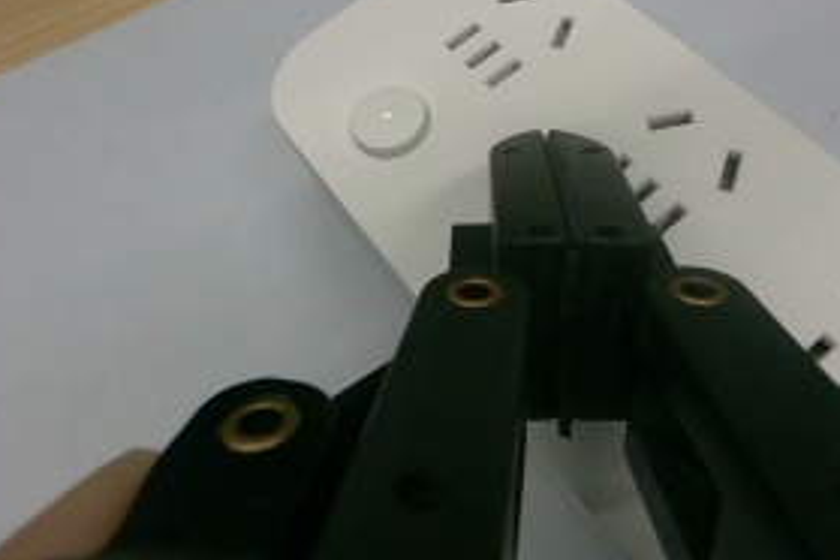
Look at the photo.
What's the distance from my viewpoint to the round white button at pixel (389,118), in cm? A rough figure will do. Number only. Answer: 13
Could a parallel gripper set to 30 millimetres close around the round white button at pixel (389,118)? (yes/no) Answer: yes
